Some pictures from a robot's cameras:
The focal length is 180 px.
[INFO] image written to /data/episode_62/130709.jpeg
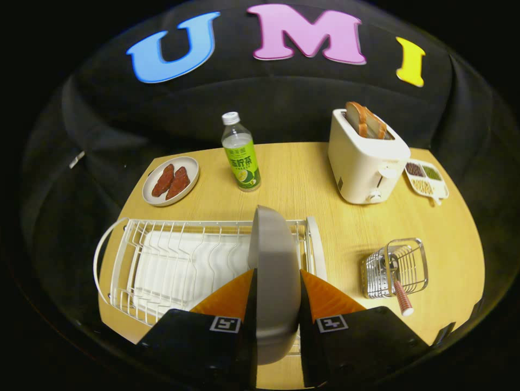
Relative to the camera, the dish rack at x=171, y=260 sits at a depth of 31.0 centimeters.
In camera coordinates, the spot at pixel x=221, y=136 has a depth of 56.5 centimeters.
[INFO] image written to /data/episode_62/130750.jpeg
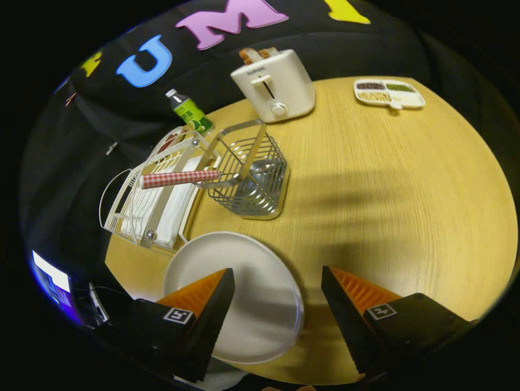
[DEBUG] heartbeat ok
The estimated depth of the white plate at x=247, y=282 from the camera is 18.3 centimeters.
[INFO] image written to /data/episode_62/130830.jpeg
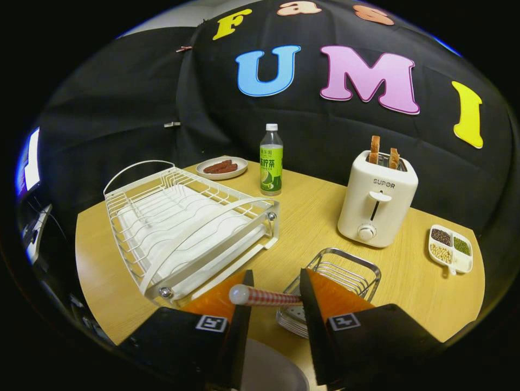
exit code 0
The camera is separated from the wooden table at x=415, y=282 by 17.0 centimeters.
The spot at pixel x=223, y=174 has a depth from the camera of 53.9 centimeters.
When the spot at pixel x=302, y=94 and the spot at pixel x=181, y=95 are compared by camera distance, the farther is the spot at pixel x=181, y=95.
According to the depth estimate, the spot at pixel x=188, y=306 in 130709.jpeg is 24.1 centimeters from the camera.
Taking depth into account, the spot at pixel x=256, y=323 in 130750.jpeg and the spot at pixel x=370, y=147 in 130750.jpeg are 30.6 centimeters apart.
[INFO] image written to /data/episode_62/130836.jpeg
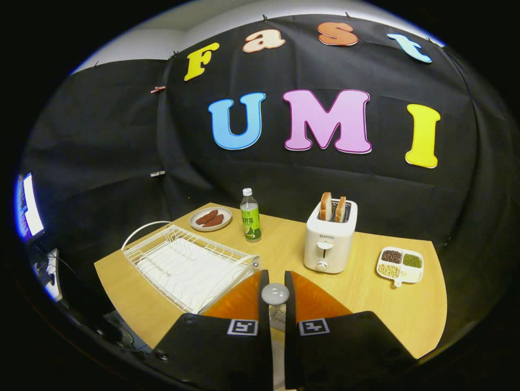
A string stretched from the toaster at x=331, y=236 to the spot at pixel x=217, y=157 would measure 70.7 centimeters.
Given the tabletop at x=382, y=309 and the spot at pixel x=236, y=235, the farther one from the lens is the spot at pixel x=236, y=235.
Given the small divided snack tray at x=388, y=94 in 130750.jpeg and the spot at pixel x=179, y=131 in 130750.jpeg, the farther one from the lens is the spot at pixel x=179, y=131 in 130750.jpeg.
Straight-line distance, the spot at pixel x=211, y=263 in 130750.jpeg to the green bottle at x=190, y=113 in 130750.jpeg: 43.6 centimeters.
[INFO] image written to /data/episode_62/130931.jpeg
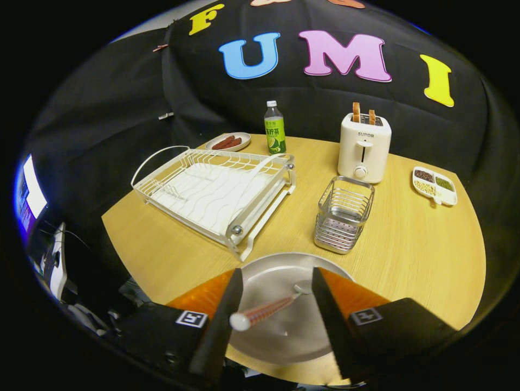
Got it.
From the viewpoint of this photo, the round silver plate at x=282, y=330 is 16.2 centimeters away.
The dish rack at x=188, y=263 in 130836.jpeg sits 47.9 centimeters from the camera.
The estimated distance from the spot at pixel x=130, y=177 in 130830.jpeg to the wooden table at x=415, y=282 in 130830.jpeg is 118.2 centimeters.
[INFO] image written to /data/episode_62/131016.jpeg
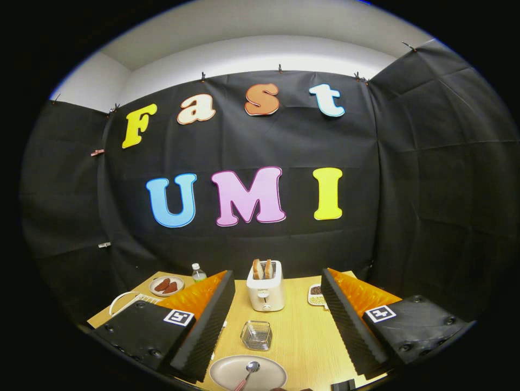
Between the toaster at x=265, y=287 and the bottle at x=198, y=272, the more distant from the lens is the bottle.
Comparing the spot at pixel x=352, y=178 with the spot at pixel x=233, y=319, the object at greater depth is the spot at pixel x=352, y=178.
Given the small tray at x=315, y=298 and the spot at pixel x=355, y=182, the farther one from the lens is the spot at pixel x=355, y=182.
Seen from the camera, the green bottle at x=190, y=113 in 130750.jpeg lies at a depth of 41.5 centimeters.
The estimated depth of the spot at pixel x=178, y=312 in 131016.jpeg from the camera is 6.4 centimeters.
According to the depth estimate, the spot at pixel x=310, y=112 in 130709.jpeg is 49.0 centimeters from the camera.
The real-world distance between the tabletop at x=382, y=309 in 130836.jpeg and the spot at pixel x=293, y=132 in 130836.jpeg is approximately 73.3 centimeters.
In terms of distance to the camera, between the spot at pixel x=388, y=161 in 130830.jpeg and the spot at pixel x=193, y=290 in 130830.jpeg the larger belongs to the spot at pixel x=388, y=161 in 130830.jpeg.
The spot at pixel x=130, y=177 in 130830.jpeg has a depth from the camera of 77.9 centimeters.
